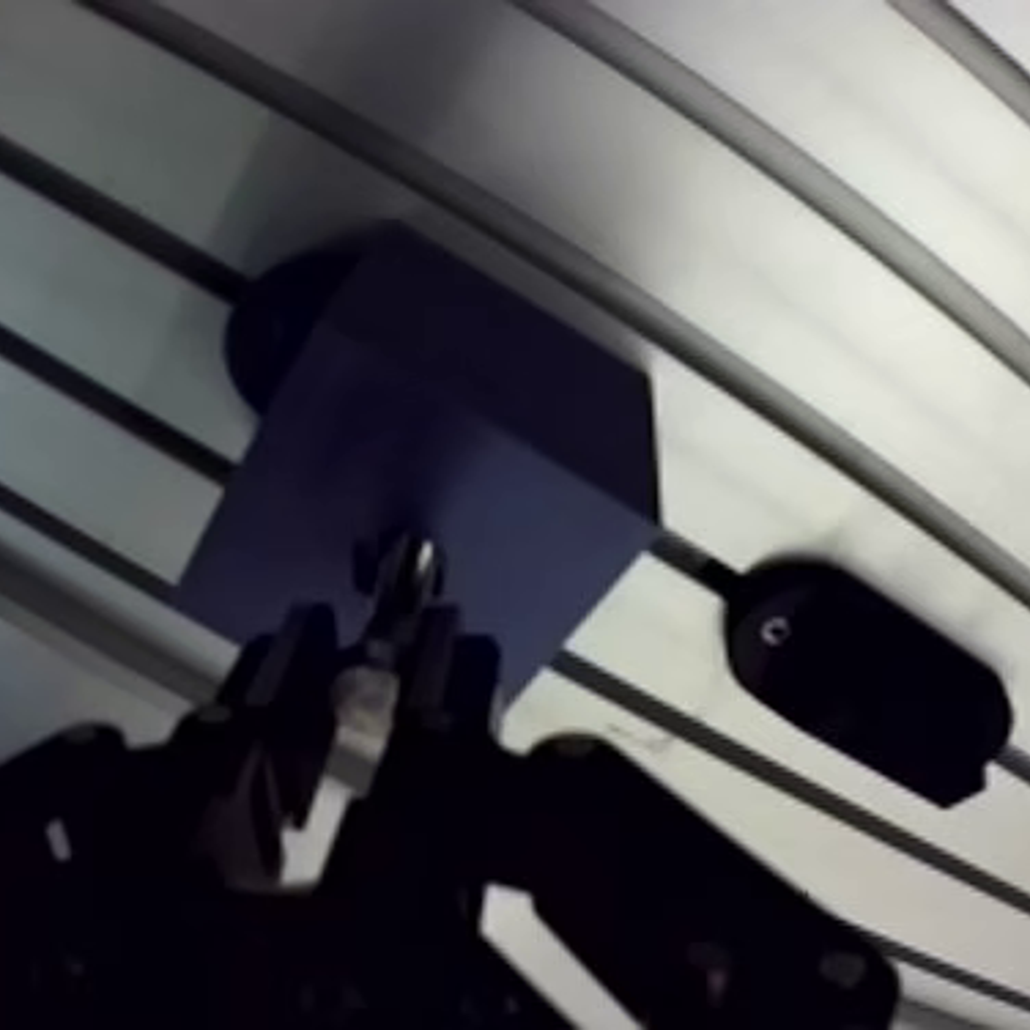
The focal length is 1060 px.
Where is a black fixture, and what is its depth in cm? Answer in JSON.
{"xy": [864, 672], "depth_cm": 28.6}
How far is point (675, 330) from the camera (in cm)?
25.6
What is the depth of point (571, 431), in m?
0.207
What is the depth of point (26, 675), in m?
0.304
